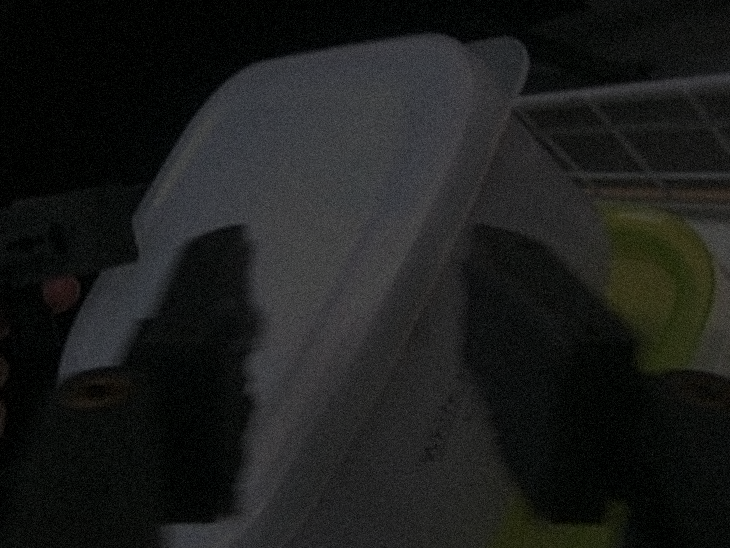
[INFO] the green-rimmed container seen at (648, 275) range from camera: 15 cm
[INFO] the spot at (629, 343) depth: 7 cm
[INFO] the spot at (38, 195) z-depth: 102 cm
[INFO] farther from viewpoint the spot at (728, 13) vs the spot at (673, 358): The spot at (728, 13)
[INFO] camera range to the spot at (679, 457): 6 cm
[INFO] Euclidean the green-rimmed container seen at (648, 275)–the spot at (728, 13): 126 cm
